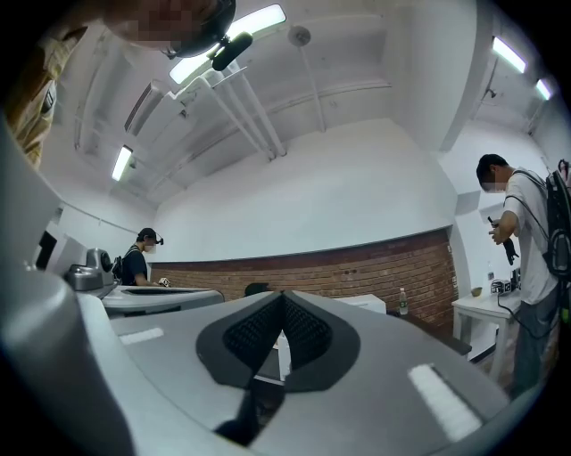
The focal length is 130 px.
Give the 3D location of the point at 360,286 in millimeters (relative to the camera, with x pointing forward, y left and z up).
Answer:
(1073, -689, -557)

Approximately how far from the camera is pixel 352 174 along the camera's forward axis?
51.40 inches

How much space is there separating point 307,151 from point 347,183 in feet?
2.408

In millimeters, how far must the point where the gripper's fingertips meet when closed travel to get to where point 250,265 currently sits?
1564

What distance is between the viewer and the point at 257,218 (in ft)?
5.127

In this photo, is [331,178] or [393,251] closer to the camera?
[393,251]

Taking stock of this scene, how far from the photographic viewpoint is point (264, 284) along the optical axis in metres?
1.285

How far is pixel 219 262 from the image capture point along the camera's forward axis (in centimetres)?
173.7

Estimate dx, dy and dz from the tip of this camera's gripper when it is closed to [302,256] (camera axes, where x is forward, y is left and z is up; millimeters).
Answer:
(1257, -187, -273)

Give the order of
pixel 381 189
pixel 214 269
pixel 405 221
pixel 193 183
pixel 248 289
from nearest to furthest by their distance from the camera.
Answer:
pixel 405 221, pixel 381 189, pixel 248 289, pixel 214 269, pixel 193 183

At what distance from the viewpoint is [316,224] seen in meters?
1.283

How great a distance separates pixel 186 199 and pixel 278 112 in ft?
8.038

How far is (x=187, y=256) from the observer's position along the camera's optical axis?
6.098 ft

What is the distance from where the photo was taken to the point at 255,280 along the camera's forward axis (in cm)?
146.6

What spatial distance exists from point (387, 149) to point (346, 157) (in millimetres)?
526

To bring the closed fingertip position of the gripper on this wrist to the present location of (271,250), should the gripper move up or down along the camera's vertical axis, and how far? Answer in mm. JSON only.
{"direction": "down", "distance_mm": 207}

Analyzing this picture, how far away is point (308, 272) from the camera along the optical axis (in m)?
1.295

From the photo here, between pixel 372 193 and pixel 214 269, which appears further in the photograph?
pixel 214 269

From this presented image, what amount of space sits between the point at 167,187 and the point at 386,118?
4.539m

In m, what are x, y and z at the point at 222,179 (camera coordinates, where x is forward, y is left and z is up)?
(2.125, 1.084, 0.798)

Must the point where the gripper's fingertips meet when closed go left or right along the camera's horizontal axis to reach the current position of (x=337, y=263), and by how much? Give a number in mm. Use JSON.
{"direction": "right", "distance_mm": 511}

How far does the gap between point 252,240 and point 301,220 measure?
1.928ft

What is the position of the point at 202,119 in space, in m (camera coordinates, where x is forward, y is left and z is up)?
(1.469, 1.203, 1.548)

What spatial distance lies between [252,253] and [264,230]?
0.941ft

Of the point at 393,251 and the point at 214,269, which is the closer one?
the point at 393,251

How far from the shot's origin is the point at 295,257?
4.556 ft

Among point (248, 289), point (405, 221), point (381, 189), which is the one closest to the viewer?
point (405, 221)
